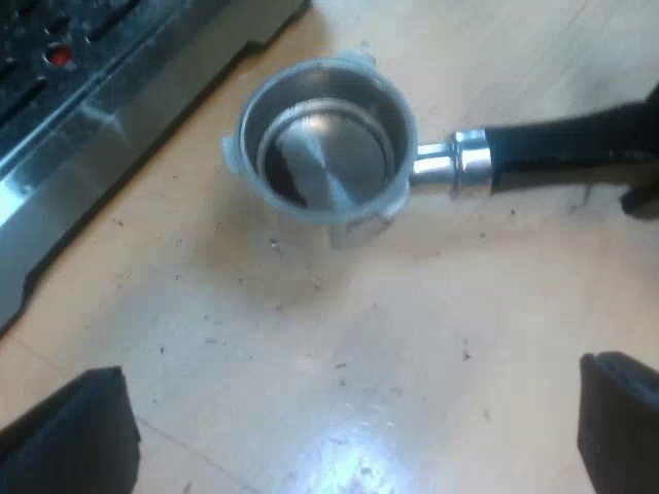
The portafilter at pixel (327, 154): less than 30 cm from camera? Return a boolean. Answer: true
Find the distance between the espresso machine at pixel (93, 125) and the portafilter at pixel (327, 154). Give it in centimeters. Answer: 9.6
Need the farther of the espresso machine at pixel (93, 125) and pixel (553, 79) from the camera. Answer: pixel (553, 79)
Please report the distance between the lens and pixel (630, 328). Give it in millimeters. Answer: 291
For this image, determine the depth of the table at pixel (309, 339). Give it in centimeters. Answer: 27.1
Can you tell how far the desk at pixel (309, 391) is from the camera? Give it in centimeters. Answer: 26.2
